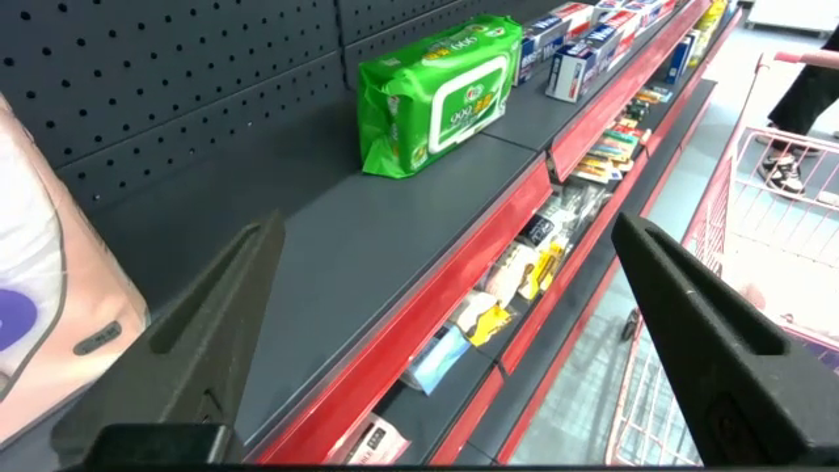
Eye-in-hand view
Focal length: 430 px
The width of the green wipes pack at (434,92) is 4.3 inches.
Comparing how far the pink-white pack at (53,290) and the bare shelf are from the camera, the farther is the bare shelf.
The image puts the green wipes pack at (434,92) at a depth of 15.3 inches.
The real-world distance between the bare shelf and the pink-white pack at (53,290) is approximately 9.2 inches.
